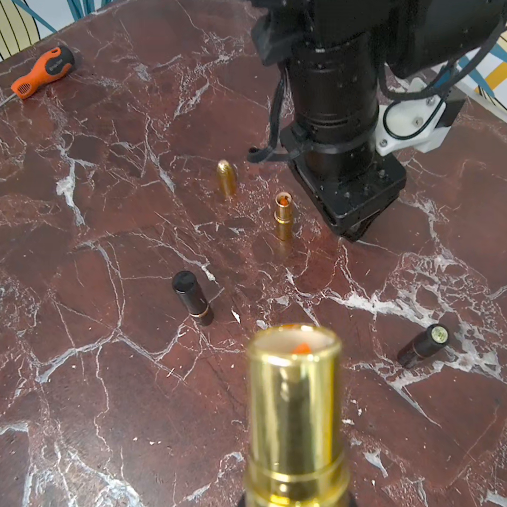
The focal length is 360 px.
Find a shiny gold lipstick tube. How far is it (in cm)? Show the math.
Position in the image: (297, 475)
Endpoints: (246, 476), (348, 476)
Size in pixels = 348 - 246 = 102 px
Real size ≈ 1.8 cm
Depth = focal length * real size / size in pixels = 360 * 1.8 / 102 = 6.4 cm
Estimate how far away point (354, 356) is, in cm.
35.5
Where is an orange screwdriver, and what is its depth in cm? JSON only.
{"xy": [53, 66], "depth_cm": 45.5}
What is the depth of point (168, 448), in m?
0.32
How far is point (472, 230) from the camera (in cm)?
40.6
